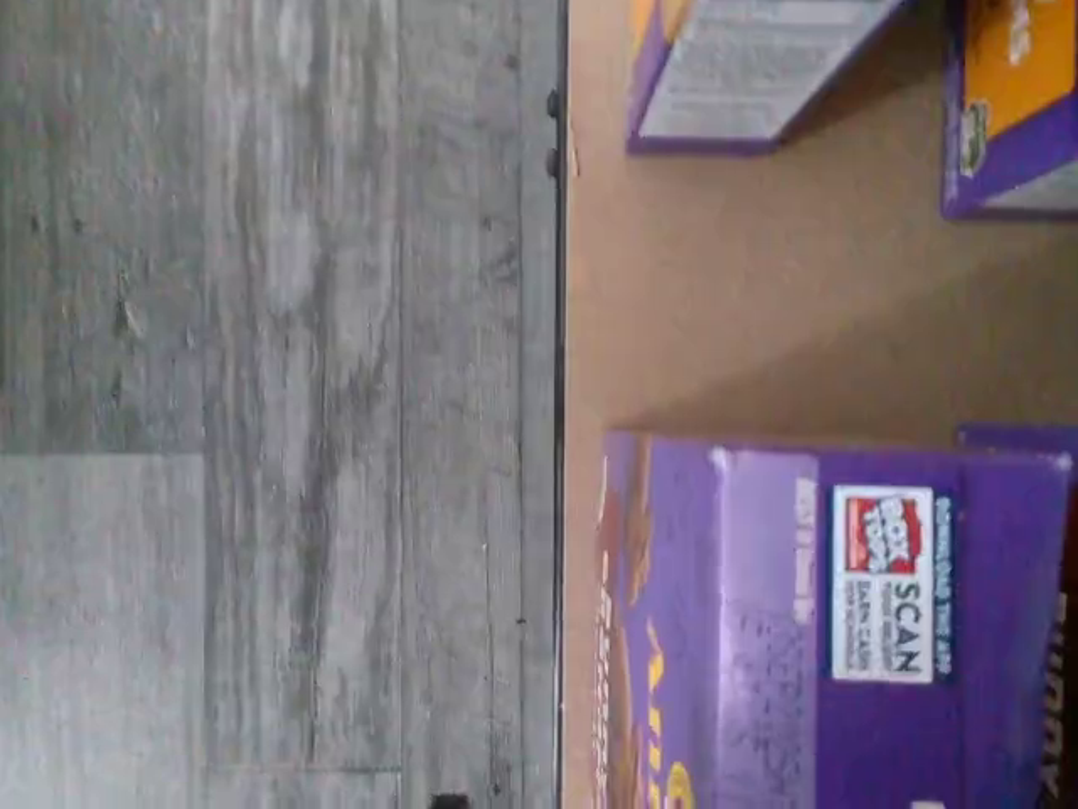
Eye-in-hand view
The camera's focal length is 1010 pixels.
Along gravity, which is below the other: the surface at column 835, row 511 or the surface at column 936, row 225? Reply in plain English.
The surface at column 936, row 225 is lower.
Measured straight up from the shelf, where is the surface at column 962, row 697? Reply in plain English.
Its height is 21 centimeters.
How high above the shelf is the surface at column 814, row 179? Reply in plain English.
Its height is 0 centimeters.
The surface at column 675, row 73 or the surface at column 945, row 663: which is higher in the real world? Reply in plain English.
It's the surface at column 945, row 663.
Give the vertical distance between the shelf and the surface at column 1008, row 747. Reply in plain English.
Its height is 21 centimeters.
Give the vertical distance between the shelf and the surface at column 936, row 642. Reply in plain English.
Its height is 21 centimeters.
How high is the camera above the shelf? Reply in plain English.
The camera is at 33 centimeters.
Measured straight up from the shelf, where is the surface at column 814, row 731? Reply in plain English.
It's 21 centimeters up.
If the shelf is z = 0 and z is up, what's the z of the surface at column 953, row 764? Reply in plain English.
It's 21 centimeters up.
